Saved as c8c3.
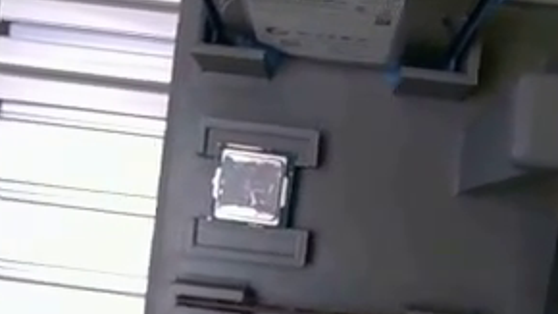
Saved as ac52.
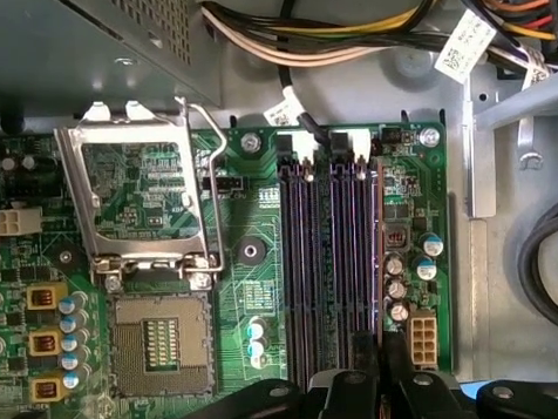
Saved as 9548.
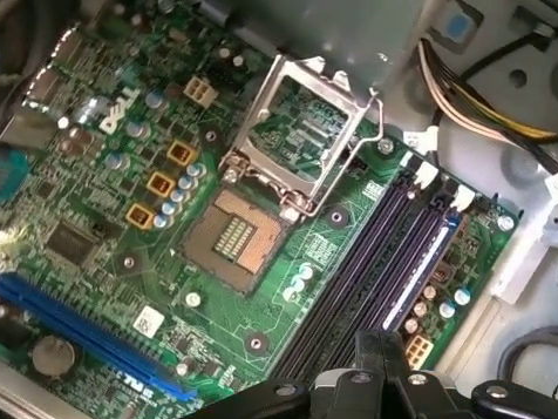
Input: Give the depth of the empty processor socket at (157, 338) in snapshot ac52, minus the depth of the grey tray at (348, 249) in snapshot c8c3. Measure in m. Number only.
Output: -0.18
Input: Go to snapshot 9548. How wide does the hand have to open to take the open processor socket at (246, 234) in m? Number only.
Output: 0.04
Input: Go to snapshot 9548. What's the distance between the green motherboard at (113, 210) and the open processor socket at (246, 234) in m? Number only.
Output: 0.07
